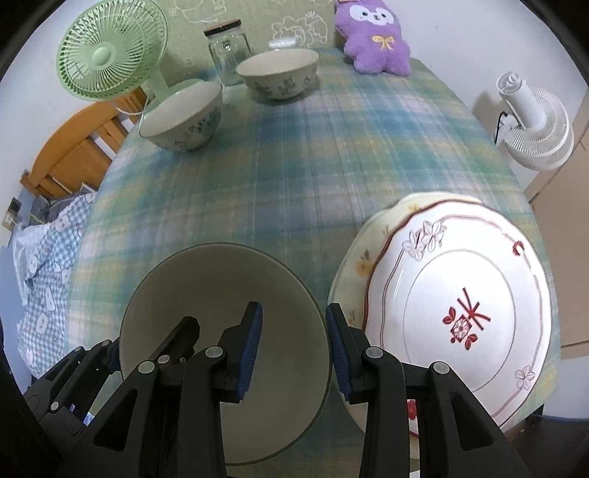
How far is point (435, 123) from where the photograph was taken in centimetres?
24.4

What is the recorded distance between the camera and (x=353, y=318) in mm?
131

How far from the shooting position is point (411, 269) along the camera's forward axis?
0.461 ft

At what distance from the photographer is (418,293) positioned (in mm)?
142

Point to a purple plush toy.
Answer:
(375, 37)

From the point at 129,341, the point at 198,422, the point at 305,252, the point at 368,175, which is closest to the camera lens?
the point at 198,422

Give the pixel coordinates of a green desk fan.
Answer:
(107,62)

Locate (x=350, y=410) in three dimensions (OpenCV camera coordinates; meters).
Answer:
(0.035, 0.097, 0.112)

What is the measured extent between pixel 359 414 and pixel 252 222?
0.188 meters

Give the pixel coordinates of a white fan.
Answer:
[533,121]

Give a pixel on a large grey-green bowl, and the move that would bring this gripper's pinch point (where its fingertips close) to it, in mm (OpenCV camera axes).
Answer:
(220, 294), offset (-48, -9, 10)

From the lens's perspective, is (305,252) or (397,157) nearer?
(305,252)

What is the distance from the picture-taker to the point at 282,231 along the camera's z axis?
0.694 feet

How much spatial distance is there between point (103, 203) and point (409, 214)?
1.446ft

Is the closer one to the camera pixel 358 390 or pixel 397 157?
pixel 358 390

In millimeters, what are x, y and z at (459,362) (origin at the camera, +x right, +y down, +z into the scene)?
(123, 81, 119)

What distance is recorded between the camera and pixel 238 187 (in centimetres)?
24.0

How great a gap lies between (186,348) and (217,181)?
198 mm

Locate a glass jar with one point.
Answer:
(228,48)

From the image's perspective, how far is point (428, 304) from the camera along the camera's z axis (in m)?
0.139

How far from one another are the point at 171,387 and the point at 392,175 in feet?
0.830

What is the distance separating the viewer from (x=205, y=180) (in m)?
0.254
